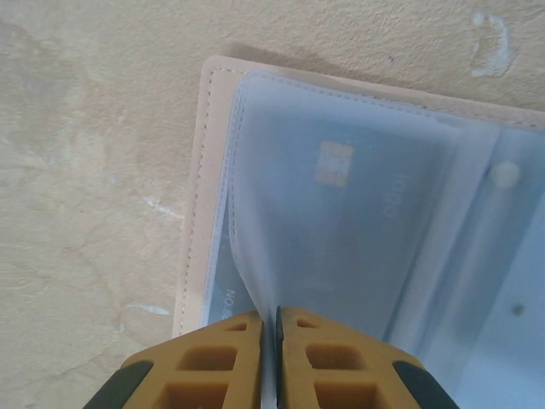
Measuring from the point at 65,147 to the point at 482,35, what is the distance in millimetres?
134

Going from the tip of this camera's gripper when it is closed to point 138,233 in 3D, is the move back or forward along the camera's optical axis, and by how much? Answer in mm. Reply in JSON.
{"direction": "forward", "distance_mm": 27}

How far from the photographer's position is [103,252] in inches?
5.00

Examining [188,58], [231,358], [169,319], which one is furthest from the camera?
[169,319]

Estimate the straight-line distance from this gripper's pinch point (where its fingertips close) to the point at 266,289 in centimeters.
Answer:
1.0

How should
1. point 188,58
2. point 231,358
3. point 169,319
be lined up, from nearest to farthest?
point 231,358 → point 188,58 → point 169,319

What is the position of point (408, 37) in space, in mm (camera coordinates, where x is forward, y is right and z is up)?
(83, 34, 41)

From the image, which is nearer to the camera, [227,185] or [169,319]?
[227,185]

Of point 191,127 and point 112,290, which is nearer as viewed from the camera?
point 191,127

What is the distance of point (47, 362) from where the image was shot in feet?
0.494

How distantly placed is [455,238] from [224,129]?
2.70 inches

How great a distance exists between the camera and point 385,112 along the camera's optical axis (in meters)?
0.081

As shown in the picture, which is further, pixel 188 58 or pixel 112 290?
pixel 112 290

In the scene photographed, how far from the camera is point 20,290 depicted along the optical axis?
14.5 centimetres

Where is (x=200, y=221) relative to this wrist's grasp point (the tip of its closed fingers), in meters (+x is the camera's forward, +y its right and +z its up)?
(0.016, -0.024, 0.028)

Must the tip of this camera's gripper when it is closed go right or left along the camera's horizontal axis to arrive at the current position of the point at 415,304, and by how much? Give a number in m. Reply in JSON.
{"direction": "right", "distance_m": 0.038}

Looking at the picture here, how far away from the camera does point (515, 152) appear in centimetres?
7.5

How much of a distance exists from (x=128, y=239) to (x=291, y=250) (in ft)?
0.212

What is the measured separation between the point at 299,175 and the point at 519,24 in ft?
0.200

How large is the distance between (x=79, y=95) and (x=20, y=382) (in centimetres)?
14.2

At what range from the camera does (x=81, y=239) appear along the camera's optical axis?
12.9cm

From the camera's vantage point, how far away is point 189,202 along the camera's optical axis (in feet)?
0.364

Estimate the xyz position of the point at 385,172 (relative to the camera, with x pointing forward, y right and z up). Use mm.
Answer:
(83, 28, 7)

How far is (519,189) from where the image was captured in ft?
0.250

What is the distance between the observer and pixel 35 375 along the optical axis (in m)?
0.155

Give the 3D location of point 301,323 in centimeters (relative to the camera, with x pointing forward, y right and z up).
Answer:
(8.2, 0.8, -3.0)

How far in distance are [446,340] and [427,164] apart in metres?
0.048
